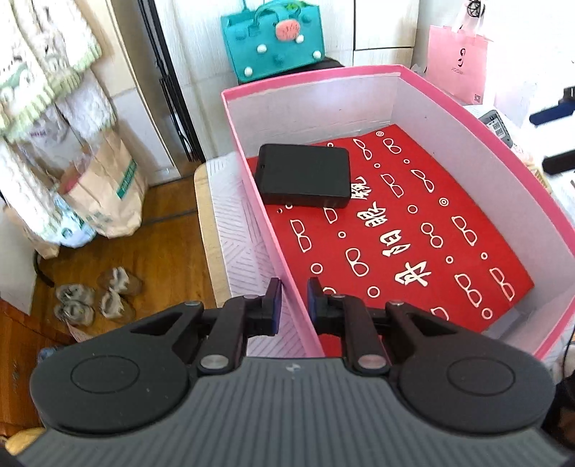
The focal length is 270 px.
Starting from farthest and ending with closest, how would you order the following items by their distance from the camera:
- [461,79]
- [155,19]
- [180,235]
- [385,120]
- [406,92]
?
[180,235]
[461,79]
[155,19]
[385,120]
[406,92]

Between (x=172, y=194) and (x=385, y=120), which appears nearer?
(x=385, y=120)

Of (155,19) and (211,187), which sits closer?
(211,187)

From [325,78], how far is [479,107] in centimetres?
38.4

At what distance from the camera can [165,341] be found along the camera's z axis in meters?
0.062

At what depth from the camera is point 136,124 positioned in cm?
96.5

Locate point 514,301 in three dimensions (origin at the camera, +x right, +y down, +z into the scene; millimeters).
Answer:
(196, 69, 167)

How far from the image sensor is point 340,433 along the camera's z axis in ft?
0.122

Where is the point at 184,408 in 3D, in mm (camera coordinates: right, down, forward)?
(-22, 38, 41)

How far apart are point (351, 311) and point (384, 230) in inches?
6.16

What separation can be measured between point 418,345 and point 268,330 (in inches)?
2.28

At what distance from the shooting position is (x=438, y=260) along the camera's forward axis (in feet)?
0.674

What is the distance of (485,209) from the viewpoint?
223mm

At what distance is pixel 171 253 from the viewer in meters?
1.038

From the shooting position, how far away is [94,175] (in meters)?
0.714

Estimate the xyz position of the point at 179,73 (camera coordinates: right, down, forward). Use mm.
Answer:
(-399, -530, 789)

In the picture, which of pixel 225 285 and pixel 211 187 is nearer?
pixel 225 285

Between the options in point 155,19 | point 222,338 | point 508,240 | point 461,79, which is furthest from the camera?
point 461,79

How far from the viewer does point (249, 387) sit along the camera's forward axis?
0.050 m

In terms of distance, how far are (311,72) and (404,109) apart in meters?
0.127

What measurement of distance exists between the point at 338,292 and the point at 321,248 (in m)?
0.044

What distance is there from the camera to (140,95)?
0.877m

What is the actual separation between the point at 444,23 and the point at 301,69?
706mm
